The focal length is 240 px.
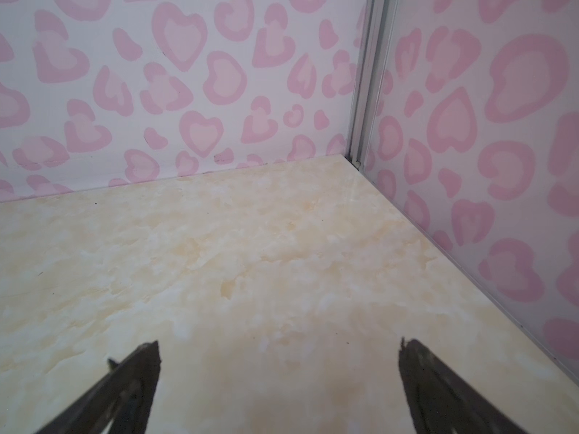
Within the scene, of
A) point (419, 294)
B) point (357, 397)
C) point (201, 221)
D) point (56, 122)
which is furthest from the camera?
point (56, 122)

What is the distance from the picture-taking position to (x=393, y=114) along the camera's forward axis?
417 mm

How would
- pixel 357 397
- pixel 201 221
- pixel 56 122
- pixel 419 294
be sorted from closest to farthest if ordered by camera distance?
1. pixel 357 397
2. pixel 419 294
3. pixel 201 221
4. pixel 56 122

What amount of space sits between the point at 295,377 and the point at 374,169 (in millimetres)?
394

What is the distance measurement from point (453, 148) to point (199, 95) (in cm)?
37.6

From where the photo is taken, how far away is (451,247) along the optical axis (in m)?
0.346

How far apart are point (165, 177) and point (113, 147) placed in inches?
3.54

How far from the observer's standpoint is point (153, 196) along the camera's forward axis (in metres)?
0.367

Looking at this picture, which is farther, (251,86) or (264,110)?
(264,110)

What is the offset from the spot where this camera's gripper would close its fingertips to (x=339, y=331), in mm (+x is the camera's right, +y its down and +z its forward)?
(49, 43, 121)

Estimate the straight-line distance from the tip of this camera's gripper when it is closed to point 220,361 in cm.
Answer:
12.4

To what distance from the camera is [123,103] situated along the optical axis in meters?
0.364

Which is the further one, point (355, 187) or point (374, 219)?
point (355, 187)

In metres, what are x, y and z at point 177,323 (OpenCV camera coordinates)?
(-0.103, 0.090, 0.215)

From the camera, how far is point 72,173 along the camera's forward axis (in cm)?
39.3

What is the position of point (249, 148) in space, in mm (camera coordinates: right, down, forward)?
(-79, -122, 461)

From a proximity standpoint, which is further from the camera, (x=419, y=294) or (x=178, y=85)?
(x=178, y=85)

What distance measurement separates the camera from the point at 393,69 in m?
0.403

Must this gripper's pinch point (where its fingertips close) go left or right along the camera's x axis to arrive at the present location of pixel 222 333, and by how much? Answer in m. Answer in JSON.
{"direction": "left", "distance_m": 0.053}

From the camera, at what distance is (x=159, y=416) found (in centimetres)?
16.3

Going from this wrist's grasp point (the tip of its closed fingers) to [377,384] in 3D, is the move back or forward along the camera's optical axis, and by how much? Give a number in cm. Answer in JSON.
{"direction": "forward", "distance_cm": 9.0}

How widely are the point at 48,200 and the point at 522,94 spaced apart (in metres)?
0.618

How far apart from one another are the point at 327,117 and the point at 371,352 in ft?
1.274

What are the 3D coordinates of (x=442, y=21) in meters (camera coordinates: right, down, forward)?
(0.188, -0.228, 0.313)

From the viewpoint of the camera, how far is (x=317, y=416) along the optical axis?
0.551 ft

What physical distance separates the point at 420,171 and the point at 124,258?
417 mm

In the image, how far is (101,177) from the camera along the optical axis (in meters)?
0.409
